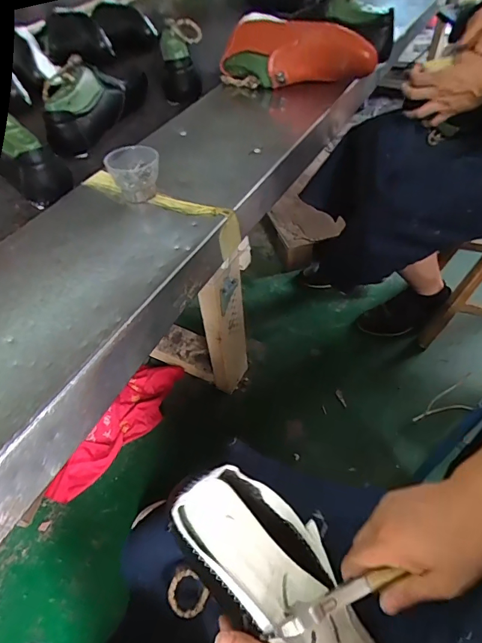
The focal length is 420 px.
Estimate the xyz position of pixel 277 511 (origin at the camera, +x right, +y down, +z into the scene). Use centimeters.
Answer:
(3.6, 19.0, 42.1)

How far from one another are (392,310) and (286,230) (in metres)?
0.453

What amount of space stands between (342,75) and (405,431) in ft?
2.641

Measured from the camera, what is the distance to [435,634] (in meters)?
0.353

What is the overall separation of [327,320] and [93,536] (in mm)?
841

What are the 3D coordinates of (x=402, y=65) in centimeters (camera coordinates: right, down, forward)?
(85.4, -135.3, 222.6)

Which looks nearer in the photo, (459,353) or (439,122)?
(439,122)

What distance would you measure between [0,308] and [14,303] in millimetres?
14

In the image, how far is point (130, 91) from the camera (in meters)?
0.790

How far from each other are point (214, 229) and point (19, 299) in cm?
22.4

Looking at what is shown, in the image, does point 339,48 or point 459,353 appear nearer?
point 339,48

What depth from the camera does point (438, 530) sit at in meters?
0.329

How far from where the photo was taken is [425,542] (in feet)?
1.079

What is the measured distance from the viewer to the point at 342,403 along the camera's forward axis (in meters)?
1.129

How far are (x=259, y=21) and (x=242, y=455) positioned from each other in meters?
0.749

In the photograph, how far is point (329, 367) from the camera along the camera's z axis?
1192 mm

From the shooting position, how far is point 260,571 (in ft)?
1.240

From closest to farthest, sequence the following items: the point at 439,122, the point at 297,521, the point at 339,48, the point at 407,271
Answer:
the point at 297,521 → the point at 339,48 → the point at 439,122 → the point at 407,271

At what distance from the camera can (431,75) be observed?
80.6cm

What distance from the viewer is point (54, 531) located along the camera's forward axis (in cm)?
95.1

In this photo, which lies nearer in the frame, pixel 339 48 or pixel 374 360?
pixel 339 48

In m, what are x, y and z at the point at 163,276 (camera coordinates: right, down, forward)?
(-0.082, -0.047, 0.446)

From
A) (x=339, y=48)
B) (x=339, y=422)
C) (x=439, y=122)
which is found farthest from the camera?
(x=339, y=422)
